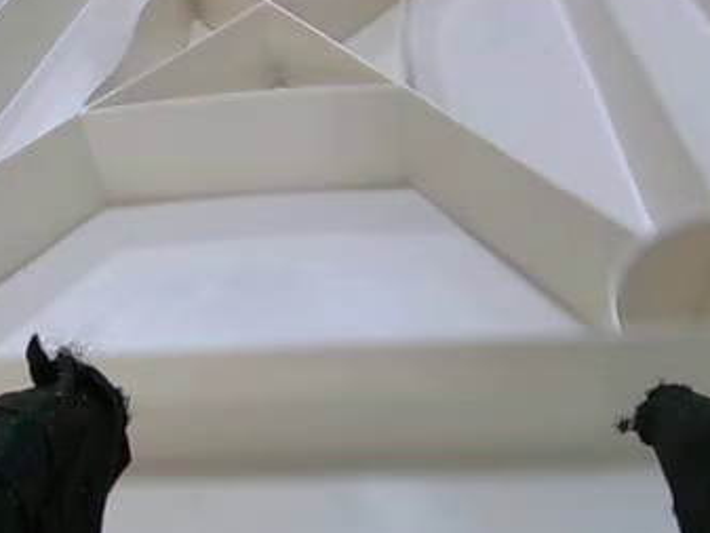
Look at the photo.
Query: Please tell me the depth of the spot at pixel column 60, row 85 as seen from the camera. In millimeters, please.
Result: 312 mm
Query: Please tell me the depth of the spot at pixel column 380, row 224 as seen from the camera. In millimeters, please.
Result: 216 mm
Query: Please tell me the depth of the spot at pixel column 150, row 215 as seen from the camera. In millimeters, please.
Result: 230 mm
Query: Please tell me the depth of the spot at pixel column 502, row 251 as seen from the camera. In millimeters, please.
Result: 198 mm
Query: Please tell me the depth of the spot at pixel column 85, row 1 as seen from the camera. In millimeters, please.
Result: 400 mm
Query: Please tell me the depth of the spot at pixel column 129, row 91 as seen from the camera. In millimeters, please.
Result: 236 mm
